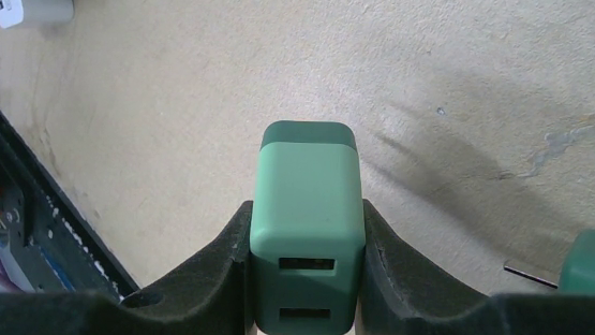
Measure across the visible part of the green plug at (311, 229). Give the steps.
True size ≈ 2.5 cm
Edge pixels: (251, 229), (363, 229)
Size in the image = 363 − 251 = 112 px
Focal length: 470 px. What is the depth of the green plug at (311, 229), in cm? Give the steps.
Depth = focal length × true size / size in the image = 470 × 2.5 / 112 = 10.5 cm
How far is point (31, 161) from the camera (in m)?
0.425
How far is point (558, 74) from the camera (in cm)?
12.8
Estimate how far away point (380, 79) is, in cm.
16.5
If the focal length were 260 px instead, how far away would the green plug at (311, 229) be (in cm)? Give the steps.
Depth = focal length × true size / size in the image = 260 × 2.5 / 112 = 5.8 cm
